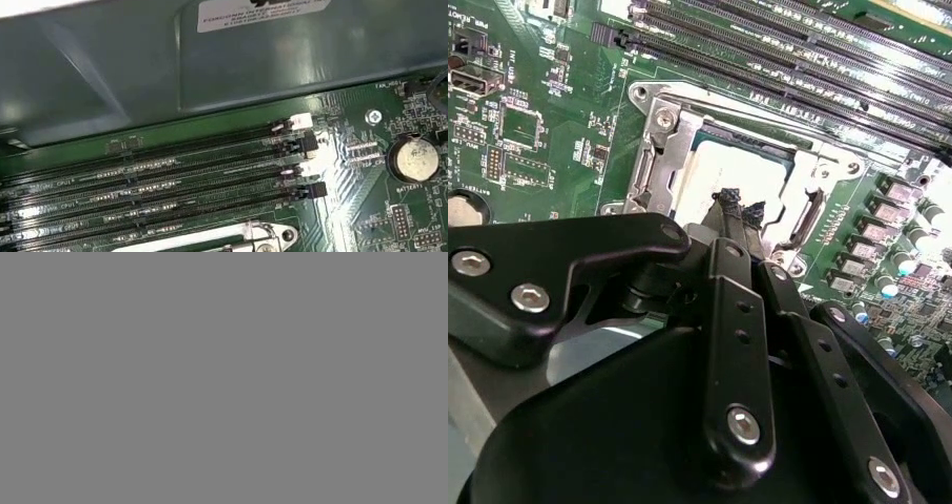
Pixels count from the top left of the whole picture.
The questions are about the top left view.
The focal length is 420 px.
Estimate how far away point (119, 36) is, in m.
0.087
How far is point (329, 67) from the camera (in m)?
0.157
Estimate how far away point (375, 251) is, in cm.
19.7
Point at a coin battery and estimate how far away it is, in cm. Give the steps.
Position in the image: (412, 160)
Edges: (386, 158), (440, 158)
Size in the image = 440 − 386 = 54 px
Actual size ≈ 2.4 cm
Distance = focal length × actual size / size in the image = 420 × 2.4 / 54 = 18.7 cm
